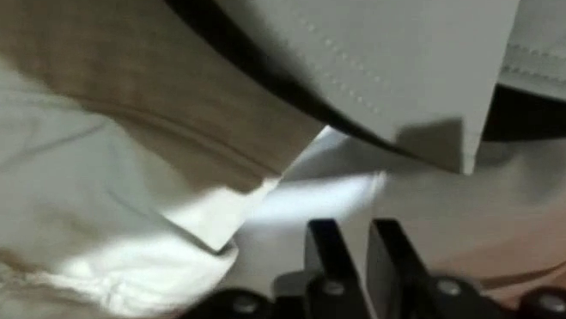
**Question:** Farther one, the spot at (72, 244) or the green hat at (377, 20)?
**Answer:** The spot at (72, 244) is farther.

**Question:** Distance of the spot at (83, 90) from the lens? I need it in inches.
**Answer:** It's 8.2 in away.

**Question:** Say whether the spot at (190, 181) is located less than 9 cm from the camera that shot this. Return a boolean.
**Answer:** false

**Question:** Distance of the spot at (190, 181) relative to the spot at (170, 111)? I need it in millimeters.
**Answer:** Straight line: 25 mm.

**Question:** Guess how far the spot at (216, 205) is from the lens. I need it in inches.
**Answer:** The spot at (216, 205) sits about 8.7 in away.

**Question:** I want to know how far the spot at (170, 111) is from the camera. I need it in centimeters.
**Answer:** Approximately 21.1 cm.

